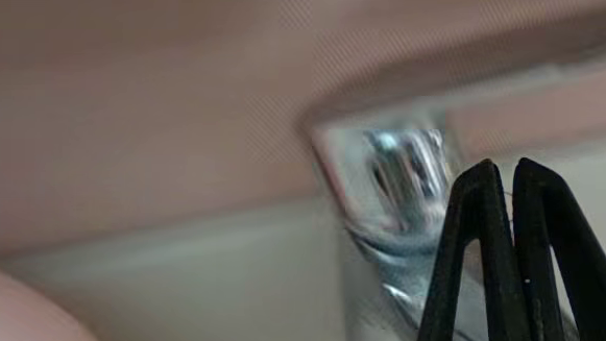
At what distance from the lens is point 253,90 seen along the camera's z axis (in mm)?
242

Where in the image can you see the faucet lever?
(508, 52)

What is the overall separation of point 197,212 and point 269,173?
31mm

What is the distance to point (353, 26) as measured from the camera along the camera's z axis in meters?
0.235

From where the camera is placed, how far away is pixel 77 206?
0.255m

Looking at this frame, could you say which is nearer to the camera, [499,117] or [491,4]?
[491,4]

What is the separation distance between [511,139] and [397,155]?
0.117m

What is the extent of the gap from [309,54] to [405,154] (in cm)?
7.4

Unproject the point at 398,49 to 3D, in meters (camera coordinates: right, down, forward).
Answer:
(0.034, -0.043, 0.243)

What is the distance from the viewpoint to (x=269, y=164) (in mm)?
262

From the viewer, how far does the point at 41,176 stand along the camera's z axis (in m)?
0.246

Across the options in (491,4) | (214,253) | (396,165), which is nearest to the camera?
(396,165)

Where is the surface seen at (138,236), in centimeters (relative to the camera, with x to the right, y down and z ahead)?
(-5.9, 2.5, 26.7)

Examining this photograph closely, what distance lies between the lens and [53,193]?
250 millimetres

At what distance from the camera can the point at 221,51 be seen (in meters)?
0.232

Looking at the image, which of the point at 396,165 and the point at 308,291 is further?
the point at 308,291

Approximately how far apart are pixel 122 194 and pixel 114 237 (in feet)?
0.067

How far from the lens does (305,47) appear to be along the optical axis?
23.6 centimetres
